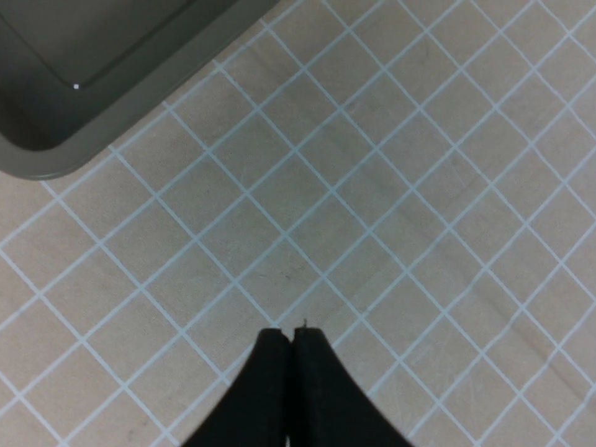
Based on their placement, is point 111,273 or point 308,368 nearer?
point 308,368

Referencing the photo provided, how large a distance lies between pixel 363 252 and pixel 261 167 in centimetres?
9.4

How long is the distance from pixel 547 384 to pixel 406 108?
22.6 cm

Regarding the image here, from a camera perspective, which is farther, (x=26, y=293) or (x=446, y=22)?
(x=446, y=22)

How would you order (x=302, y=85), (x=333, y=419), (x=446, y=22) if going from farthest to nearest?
1. (x=446, y=22)
2. (x=302, y=85)
3. (x=333, y=419)

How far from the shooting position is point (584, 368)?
0.42 m

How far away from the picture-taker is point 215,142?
0.39 m

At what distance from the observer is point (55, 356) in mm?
344

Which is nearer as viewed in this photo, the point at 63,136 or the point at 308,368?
the point at 308,368

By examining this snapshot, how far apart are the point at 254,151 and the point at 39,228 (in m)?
0.15

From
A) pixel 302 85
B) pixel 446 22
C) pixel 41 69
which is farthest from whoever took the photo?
pixel 446 22

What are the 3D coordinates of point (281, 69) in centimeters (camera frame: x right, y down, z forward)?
(-1.2, -11.2, 40.8)

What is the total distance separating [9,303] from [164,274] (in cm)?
9.6

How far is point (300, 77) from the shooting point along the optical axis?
1.345 ft

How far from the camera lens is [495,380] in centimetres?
40.4

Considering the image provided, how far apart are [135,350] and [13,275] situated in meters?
0.09

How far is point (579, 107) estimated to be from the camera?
457 millimetres

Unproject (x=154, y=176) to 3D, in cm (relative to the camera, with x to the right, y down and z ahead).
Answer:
(-9.7, -3.2, 37.6)

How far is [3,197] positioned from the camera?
35.3 centimetres

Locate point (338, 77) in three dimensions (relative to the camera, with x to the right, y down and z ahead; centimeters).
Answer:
(2.9, -10.7, 41.6)

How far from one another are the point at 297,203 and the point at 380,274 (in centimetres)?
7.7

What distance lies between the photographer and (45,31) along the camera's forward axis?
37.4 centimetres

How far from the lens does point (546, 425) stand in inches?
16.04
